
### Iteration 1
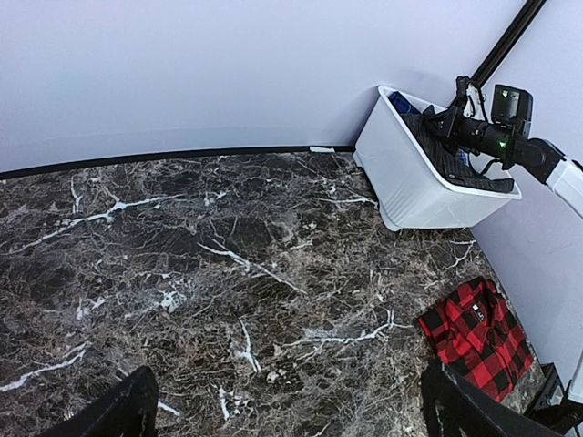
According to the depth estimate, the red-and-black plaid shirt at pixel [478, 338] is 17.8 in from the camera.
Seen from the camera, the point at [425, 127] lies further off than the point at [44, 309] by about 10.3 in.
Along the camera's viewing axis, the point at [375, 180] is 23.8 in out.

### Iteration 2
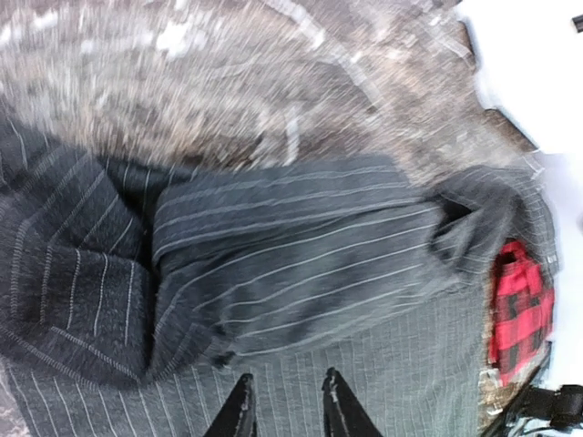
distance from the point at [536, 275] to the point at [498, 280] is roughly 4.1 in
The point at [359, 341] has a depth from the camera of 8.5 in.

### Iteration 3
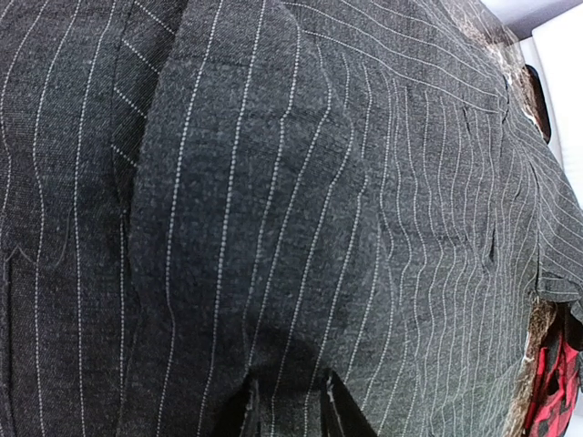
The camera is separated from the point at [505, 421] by 7.8 in.
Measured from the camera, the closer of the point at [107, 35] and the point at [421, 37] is the point at [107, 35].
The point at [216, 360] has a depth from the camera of 3.0 in.
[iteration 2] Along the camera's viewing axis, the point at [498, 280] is 12.7 in out.
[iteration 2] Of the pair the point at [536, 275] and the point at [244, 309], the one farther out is the point at [536, 275].
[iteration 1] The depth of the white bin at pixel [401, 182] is 20.7 in.
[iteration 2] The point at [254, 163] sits 7.7 in from the camera.
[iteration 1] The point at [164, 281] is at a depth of 14.9 in.
